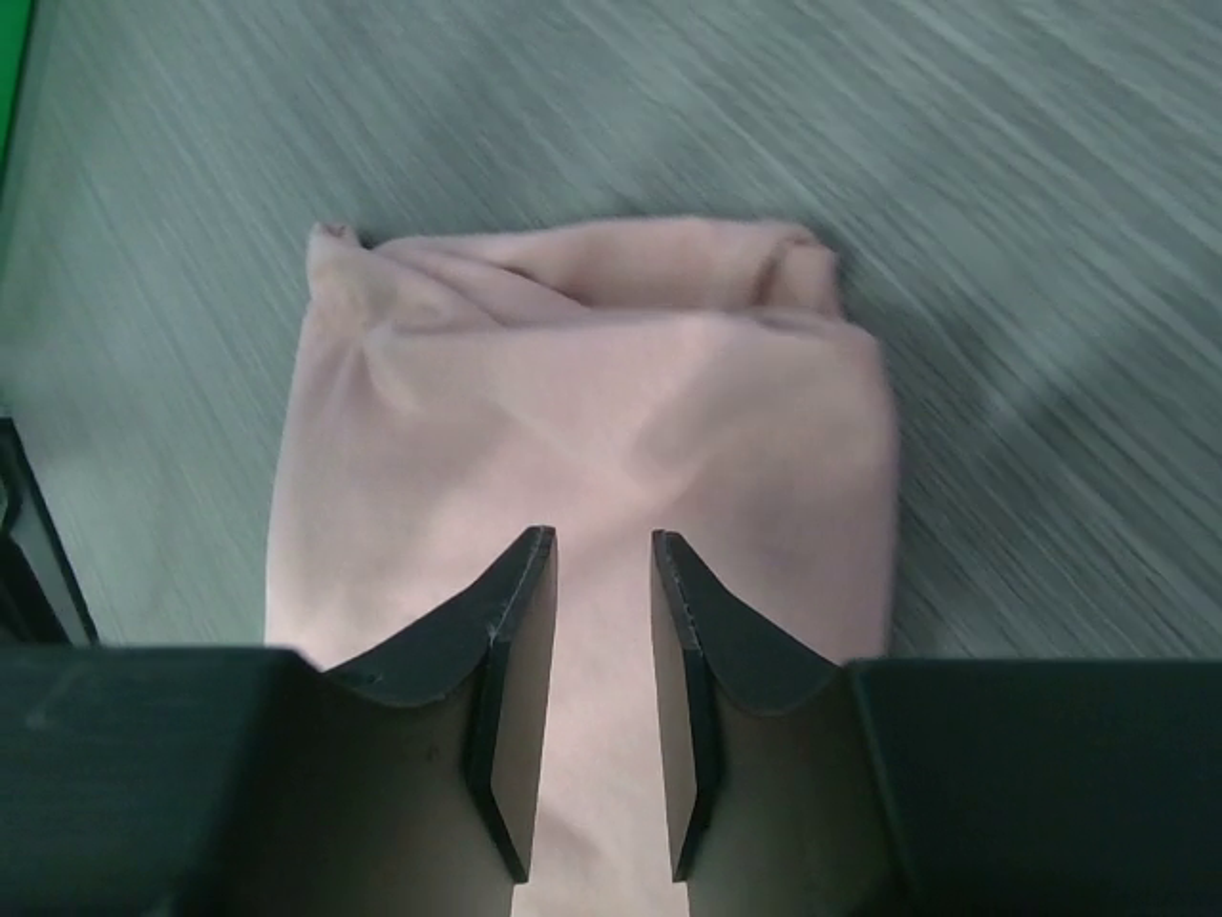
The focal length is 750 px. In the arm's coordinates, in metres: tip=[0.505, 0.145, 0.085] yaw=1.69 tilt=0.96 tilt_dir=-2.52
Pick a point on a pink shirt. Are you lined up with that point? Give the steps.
Pink shirt: pixel (592, 383)
Where the gripper would land if lowered vertically: (697, 521)
Error right in the picture ≈ -0.025 m
Error up in the picture ≈ 0.033 m
Picture right, in the arm's axes = (cos(yaw), sin(yaw)) = (cos(1.69), sin(1.69)) = (-0.119, 0.993)
Picture up, in the arm's axes = (-sin(yaw), cos(yaw)) = (-0.993, -0.119)
Move = error right × picture right + error up × picture up = -0.025 × (-0.119, 0.993) + 0.033 × (-0.993, -0.119) = (-0.030, -0.029) m
New position = tip + move = (0.505, 0.145) + (-0.030, -0.029) = (0.475, 0.116) m
Distance to move = √((-0.030)² + (-0.029)²) = 0.042 m
Lined up (within 0.02 m)? 0.042 ≥ 0.02, so no
